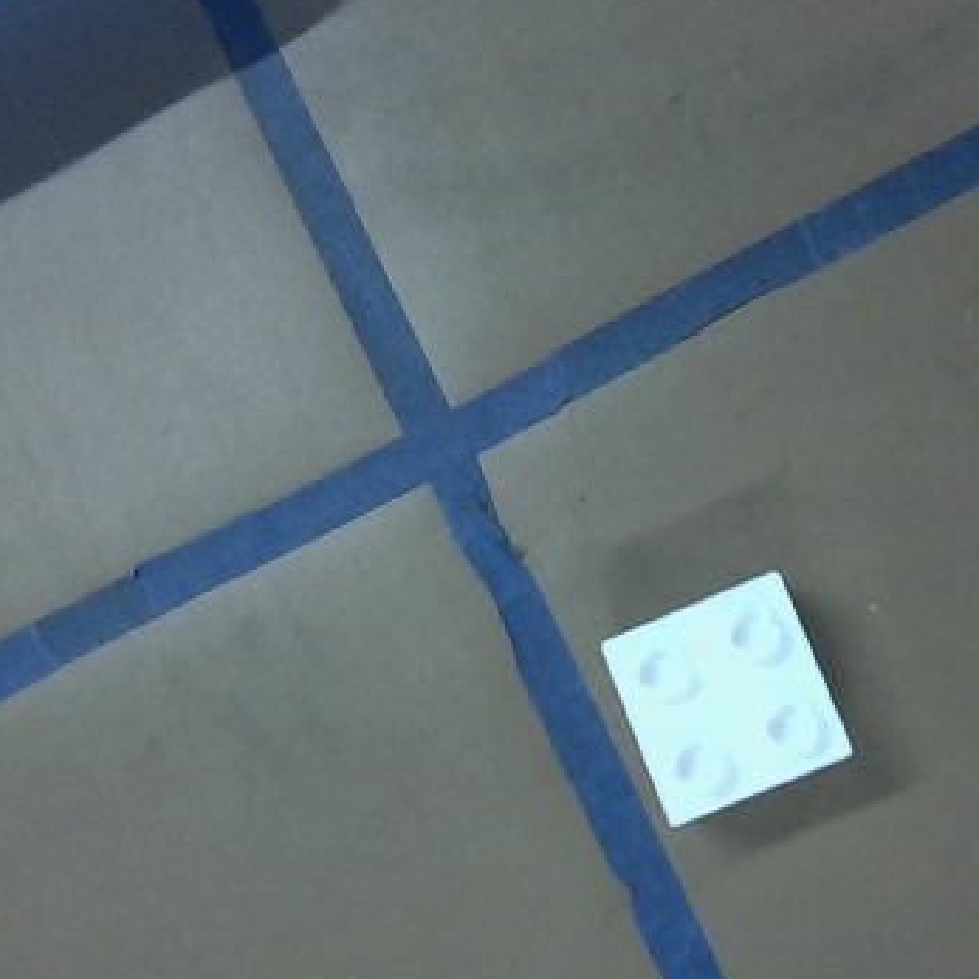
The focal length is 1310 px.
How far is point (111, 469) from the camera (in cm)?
24.8
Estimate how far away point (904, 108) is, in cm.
23.7
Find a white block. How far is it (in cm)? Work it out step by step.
Position in the image: (723, 689)
Edge pixels: (688, 605), (762, 791)
Apparent span = sqrt((762 - 688)^2 + (791 - 605)^2) = 200 px
True span ≈ 3.2 cm
Distance = focal length * true span / apparent span = 1310 * 3.2 / 200 = 21.0 cm
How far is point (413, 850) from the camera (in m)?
0.233
